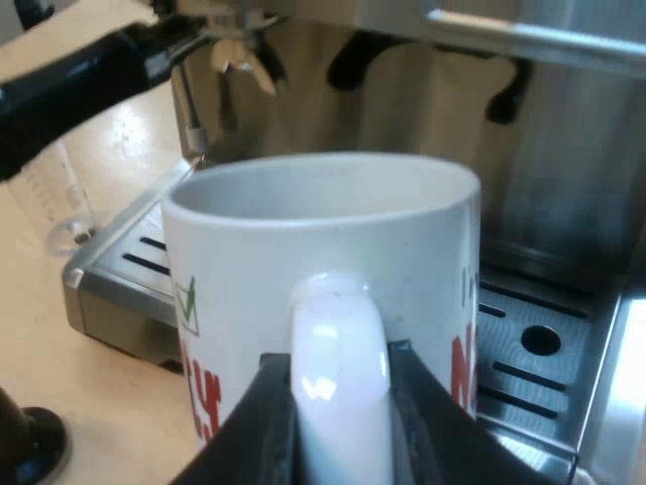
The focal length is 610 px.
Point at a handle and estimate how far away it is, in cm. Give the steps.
Position in the image: (339, 354)
Edges: (290, 381), (388, 378)
Size in pixels = √((388 - 290)² + (381 - 378)²) = 98 px
Real size ≈ 1.5 cm
Distance from the camera = focal length · real size / size in pixels = 610 · 1.5 / 98 = 9.3 cm
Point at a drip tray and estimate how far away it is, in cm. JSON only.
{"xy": [543, 332], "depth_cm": 31.6}
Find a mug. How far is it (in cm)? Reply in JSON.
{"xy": [270, 236], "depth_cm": 12.6}
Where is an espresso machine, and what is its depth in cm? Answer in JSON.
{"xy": [523, 91], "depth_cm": 28.7}
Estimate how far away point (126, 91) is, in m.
0.249
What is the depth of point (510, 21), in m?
0.163
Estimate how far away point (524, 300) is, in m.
0.336
